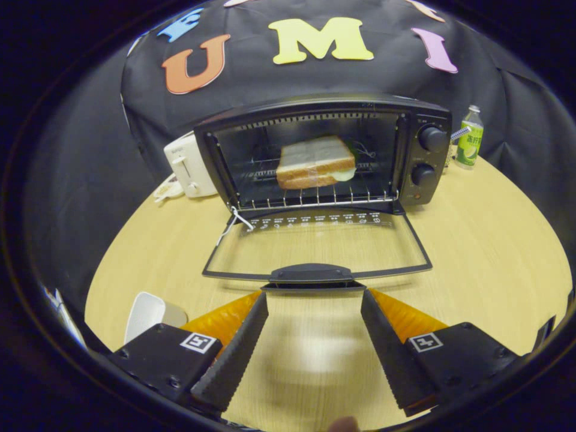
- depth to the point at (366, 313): 5 inches
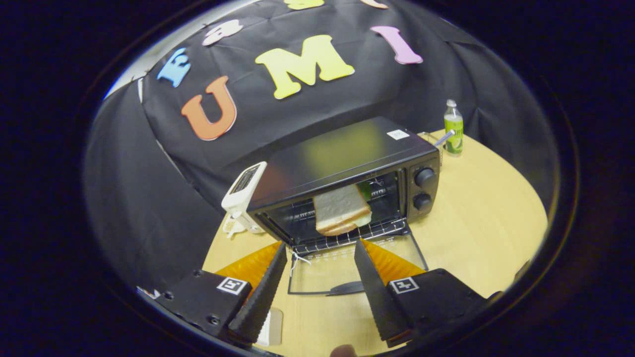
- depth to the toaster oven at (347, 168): 9 inches
